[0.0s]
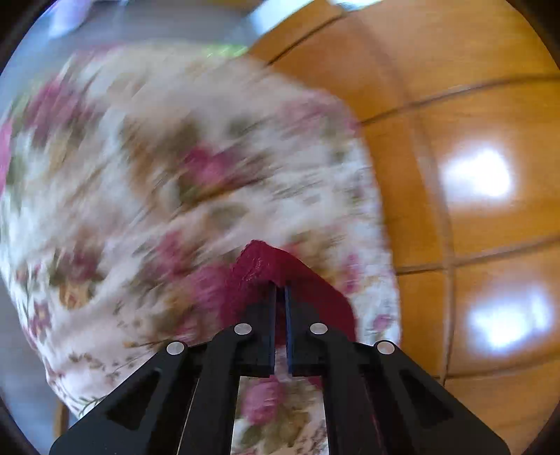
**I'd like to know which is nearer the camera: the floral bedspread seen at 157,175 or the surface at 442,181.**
floral bedspread seen at 157,175

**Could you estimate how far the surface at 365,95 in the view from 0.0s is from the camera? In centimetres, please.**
44.4

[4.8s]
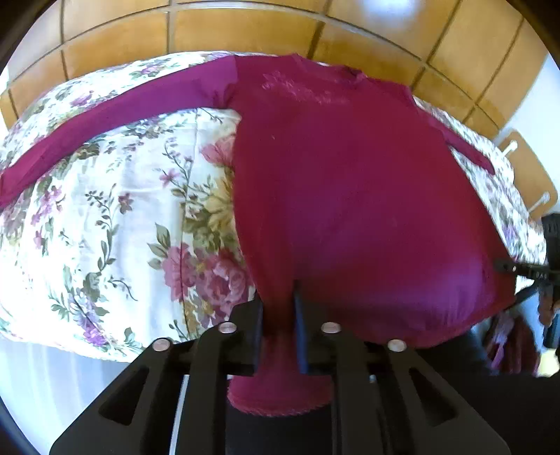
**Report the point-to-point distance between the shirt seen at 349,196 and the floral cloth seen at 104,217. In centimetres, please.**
19.6

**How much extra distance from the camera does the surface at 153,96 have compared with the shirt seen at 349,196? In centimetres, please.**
2.7

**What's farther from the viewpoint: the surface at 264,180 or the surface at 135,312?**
surface at 264,180

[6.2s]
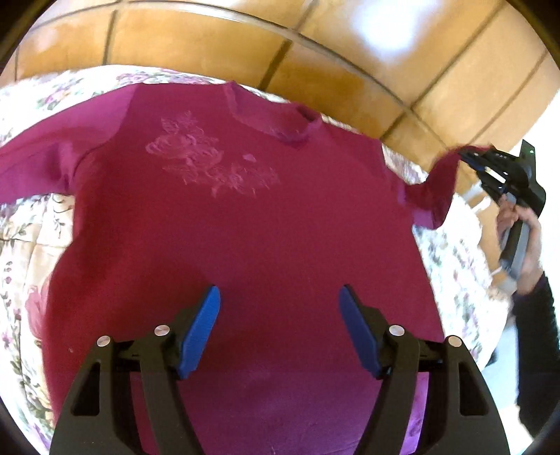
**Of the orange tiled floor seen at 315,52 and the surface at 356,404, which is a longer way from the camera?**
orange tiled floor seen at 315,52

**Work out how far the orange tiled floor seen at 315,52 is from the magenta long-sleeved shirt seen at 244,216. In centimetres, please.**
42.5

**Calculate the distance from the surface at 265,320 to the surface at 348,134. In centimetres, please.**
30.5

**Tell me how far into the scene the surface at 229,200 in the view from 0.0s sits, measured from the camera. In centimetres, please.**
16.4

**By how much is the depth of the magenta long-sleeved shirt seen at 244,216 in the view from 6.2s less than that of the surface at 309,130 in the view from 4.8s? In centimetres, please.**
3.4

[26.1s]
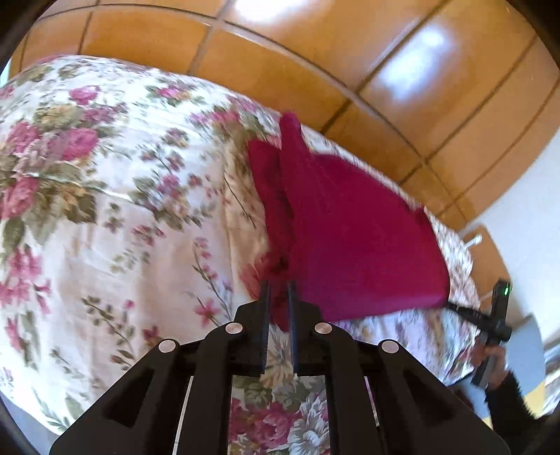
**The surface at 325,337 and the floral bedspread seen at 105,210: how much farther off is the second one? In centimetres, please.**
5.3

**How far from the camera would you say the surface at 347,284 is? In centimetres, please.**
20.2

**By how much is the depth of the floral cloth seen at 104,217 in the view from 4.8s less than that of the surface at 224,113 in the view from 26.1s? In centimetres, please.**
16.8

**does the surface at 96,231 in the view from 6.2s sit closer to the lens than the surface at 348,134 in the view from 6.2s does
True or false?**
true

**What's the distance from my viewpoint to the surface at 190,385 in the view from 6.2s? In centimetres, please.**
8.9

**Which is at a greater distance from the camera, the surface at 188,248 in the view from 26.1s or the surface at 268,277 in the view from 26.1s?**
surface at 268,277 in the view from 26.1s

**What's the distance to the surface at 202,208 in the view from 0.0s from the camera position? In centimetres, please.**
14.4

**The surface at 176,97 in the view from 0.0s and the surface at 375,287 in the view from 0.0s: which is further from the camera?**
surface at 375,287 in the view from 0.0s

